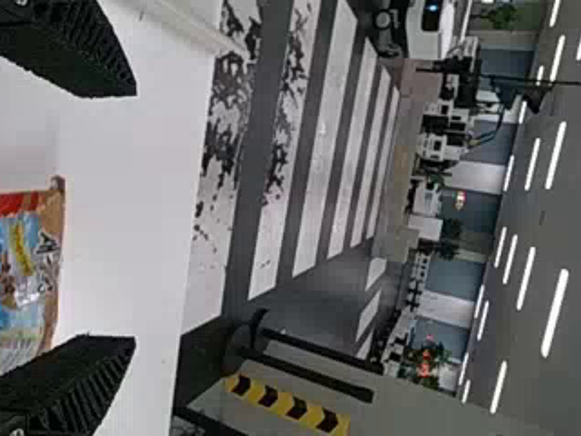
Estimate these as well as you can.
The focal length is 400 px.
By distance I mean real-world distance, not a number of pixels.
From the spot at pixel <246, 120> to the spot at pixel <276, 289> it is 1.4 m.
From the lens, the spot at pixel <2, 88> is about 0.3 m away.
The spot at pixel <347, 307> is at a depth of 5.6 m.
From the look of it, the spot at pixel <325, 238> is 3.9 m from the camera.
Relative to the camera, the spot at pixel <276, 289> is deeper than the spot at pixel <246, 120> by 0.9 m.
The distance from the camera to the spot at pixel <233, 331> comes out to 2.4 m.
